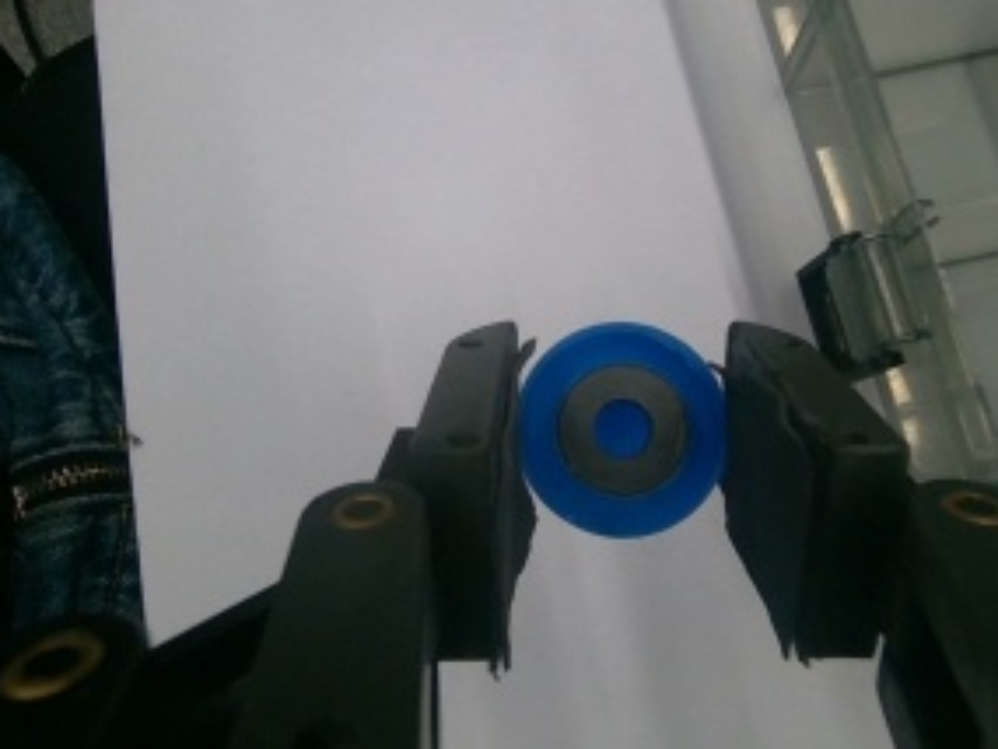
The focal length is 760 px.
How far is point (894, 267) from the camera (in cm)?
13.4
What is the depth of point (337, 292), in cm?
17.1
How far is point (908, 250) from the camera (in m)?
0.130
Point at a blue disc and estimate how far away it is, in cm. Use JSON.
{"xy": [632, 348], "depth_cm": 9.0}
